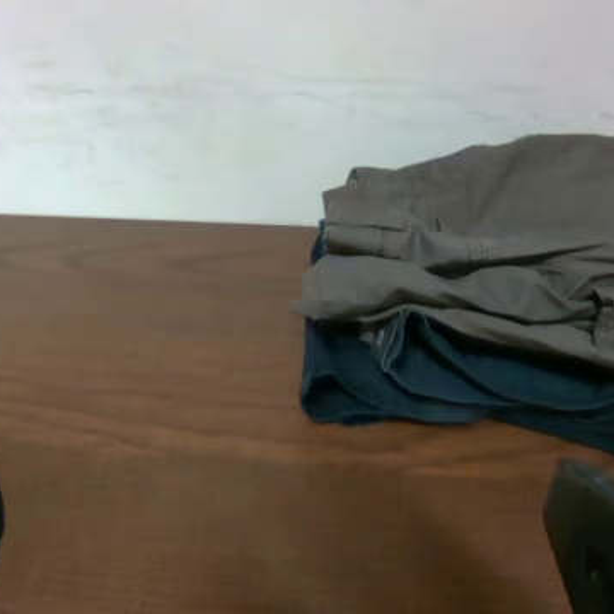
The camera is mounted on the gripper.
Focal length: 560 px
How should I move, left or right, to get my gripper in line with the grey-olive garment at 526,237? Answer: Right
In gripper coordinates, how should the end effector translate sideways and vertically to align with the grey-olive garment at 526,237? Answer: Right 15.0 cm, down 2.8 cm
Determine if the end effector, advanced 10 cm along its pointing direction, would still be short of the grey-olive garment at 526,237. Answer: Yes
